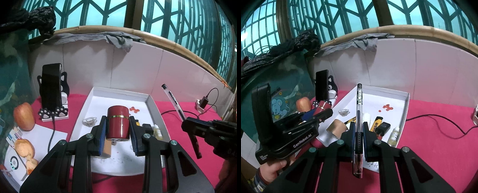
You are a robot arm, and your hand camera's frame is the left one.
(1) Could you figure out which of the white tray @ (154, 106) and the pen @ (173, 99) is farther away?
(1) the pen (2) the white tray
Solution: (2)
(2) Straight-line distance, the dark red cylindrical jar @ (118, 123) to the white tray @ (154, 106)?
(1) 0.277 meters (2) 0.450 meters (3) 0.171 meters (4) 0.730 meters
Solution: (1)
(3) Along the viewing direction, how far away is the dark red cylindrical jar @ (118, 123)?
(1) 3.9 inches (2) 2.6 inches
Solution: (1)
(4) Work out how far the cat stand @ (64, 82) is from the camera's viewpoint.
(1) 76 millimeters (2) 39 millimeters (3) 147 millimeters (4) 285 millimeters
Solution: (4)
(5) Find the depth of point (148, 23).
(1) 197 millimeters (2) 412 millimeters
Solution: (2)
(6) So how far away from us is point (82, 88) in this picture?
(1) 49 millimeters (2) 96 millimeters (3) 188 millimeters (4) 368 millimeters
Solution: (4)
